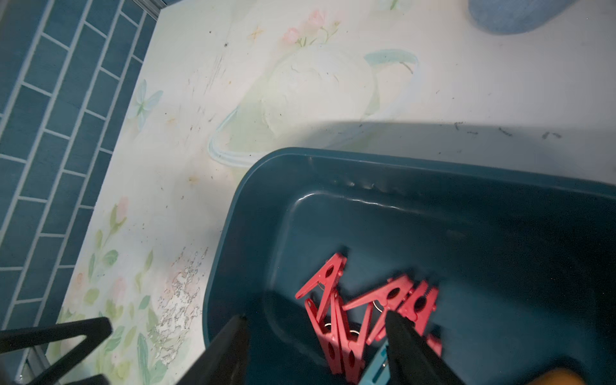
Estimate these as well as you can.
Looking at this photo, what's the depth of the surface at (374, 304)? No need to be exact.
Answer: Depth: 17 cm.
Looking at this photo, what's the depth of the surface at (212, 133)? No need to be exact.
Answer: Depth: 32 cm.
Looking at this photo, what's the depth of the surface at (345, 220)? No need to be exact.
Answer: Depth: 20 cm.
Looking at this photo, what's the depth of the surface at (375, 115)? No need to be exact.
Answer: Depth: 21 cm.
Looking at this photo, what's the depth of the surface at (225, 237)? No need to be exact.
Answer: Depth: 18 cm.
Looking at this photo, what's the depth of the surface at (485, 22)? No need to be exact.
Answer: Depth: 17 cm.
